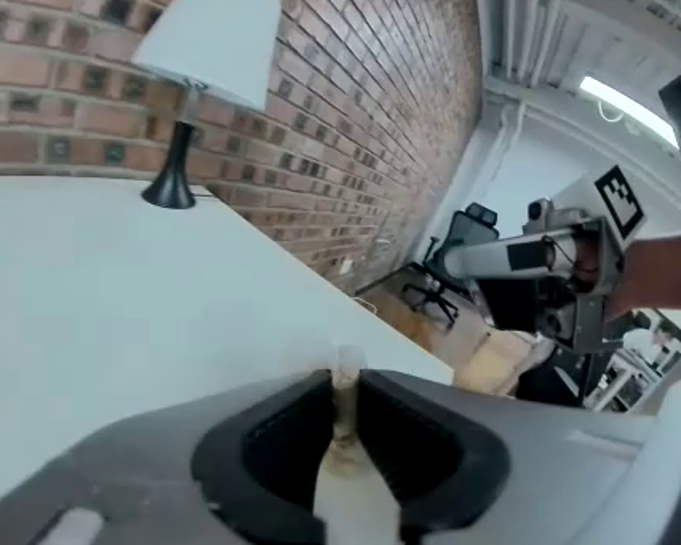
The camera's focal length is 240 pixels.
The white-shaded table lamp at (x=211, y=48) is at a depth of 20.2 centimeters.
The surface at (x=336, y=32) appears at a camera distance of 48.5 centimeters.
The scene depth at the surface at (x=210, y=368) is 15.9 centimeters.
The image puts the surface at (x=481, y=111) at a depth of 243.7 centimeters.
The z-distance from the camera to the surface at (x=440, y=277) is 215.3 centimeters.
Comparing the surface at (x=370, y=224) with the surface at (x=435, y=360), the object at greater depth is the surface at (x=370, y=224).
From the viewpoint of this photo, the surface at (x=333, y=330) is 26.2 centimeters away.
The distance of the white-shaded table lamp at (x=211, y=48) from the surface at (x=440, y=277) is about 225.5 centimeters.
